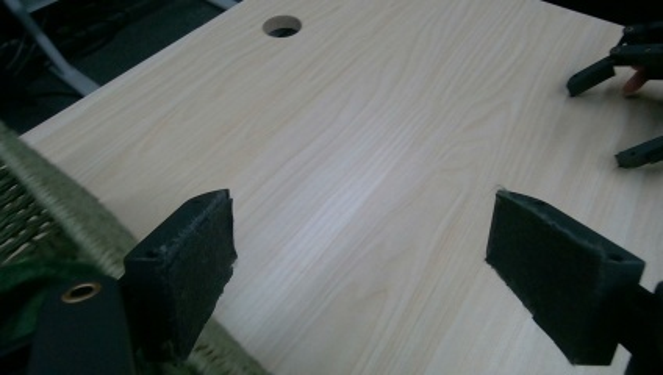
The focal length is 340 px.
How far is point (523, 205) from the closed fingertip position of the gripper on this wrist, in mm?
49

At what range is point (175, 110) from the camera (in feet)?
1.144

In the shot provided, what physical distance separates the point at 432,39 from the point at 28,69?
5.496ft

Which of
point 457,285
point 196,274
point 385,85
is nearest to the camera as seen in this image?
point 196,274

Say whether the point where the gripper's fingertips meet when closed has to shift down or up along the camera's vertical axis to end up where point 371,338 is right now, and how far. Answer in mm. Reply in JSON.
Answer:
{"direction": "down", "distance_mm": 94}

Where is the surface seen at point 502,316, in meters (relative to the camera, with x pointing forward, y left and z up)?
(0.235, -0.119, -0.090)

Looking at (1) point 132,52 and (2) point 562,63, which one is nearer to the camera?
(2) point 562,63

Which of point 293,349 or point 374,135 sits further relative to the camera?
point 374,135

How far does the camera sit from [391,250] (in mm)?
262

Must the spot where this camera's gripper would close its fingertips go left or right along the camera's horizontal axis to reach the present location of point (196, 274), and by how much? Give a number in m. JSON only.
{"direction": "left", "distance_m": 0.039}

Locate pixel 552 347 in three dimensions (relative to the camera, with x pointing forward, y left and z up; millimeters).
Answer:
(224, -147, -107)

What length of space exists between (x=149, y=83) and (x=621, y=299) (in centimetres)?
42.4

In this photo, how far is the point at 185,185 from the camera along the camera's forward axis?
0.977ft

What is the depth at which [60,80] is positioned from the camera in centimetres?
136.1

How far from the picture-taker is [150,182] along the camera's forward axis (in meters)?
0.300

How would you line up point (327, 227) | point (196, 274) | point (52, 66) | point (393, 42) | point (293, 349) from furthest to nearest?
point (52, 66) > point (393, 42) > point (327, 227) > point (293, 349) > point (196, 274)

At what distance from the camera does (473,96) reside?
355 mm

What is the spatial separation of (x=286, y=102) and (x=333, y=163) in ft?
0.306

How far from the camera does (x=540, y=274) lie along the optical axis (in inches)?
3.01

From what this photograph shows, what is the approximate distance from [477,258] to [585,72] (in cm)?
23.0

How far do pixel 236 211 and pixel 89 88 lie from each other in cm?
140.0

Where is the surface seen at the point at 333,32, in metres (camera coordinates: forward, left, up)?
(0.420, -0.003, 0.193)

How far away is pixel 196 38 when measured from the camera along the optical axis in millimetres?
416

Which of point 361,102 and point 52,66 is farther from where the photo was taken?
point 52,66

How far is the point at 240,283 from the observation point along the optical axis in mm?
249

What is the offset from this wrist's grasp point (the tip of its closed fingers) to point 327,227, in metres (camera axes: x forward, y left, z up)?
(0.159, 0.013, -0.024)

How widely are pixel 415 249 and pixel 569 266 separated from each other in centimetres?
19.7
